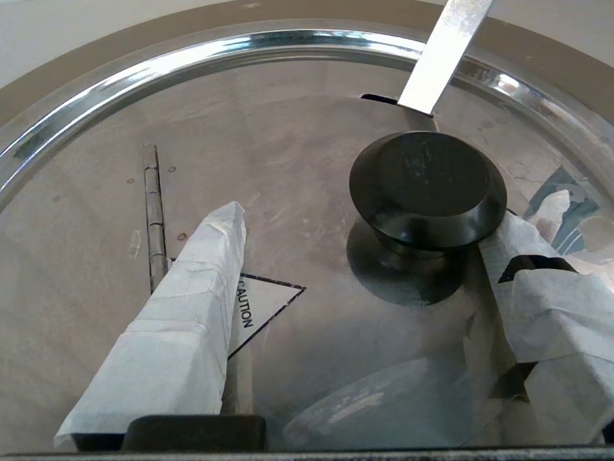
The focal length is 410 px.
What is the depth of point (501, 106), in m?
0.165
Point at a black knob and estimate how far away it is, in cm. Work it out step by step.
Location: (428, 187)
Opposite edges: (350, 191), (506, 191)
Size in pixels = 506 - 350 = 156 px
True size ≈ 4.2 cm
Distance from the camera = focal length · true size / size in pixels = 410 · 4.2 / 156 = 11.0 cm
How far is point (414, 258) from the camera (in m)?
0.122
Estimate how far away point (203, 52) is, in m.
0.186
